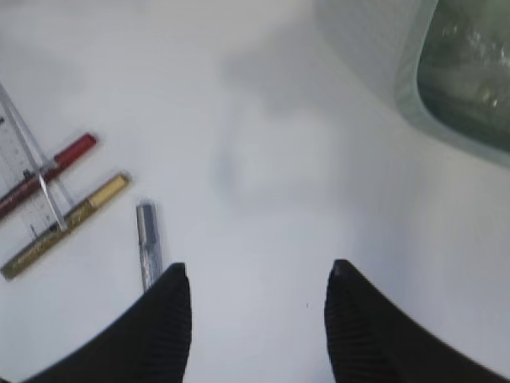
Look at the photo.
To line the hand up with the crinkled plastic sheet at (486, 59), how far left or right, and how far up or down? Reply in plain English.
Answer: Translate 177 millimeters to the right and 30 millimeters up.
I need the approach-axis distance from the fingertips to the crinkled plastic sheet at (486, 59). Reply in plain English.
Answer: Around 220 millimeters to go.
